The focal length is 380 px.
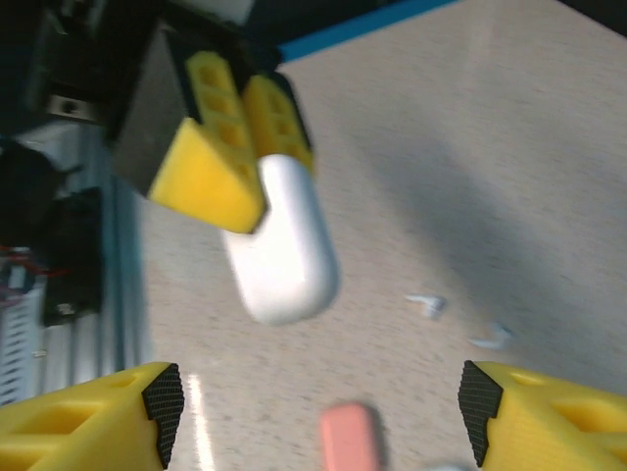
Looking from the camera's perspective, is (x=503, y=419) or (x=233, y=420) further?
(x=233, y=420)

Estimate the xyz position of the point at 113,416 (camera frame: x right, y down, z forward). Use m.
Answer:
(-0.035, 0.031, 0.066)

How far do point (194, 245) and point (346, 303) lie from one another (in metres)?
0.197

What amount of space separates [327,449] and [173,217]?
12.95 inches

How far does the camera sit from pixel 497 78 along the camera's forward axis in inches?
20.68

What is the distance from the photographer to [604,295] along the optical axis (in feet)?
1.108

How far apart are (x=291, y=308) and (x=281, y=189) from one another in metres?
0.039

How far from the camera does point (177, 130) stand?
4.82 inches

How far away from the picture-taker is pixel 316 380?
341mm

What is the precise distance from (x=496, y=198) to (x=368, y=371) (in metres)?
0.233

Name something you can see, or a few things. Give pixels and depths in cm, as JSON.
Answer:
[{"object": "speckled table", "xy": [509, 147], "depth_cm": 45.3}]

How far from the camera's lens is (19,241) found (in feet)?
1.310

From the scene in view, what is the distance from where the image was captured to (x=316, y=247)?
12.4 cm

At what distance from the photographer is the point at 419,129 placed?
0.497 m

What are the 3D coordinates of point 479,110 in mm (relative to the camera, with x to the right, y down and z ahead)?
(215, -168, 497)

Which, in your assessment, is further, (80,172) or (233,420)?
(80,172)

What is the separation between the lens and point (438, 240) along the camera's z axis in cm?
39.9
